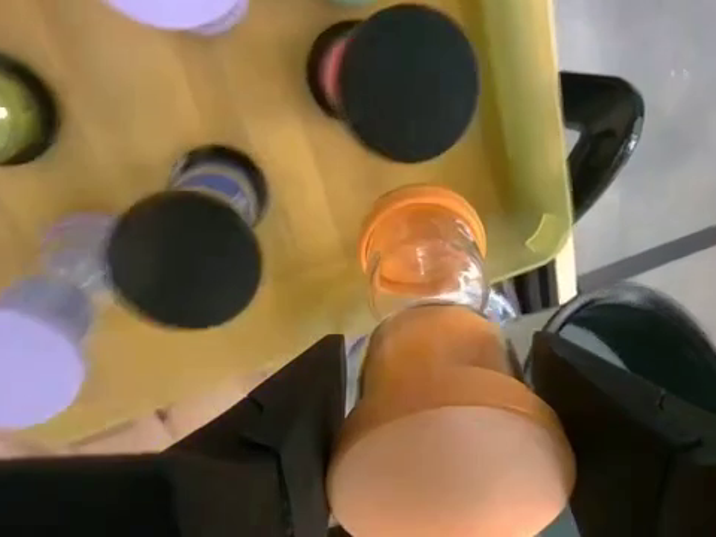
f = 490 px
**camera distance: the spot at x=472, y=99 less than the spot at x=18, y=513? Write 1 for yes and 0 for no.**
0

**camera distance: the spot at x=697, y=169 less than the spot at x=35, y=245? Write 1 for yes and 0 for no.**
0

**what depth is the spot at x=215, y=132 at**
Around 235 mm

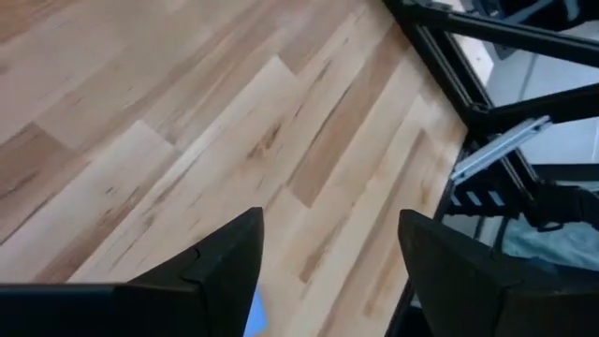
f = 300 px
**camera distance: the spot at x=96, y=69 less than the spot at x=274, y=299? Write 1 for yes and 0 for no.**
1

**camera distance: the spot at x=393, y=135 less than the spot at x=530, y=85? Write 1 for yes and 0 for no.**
1

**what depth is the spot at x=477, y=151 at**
Around 467 mm

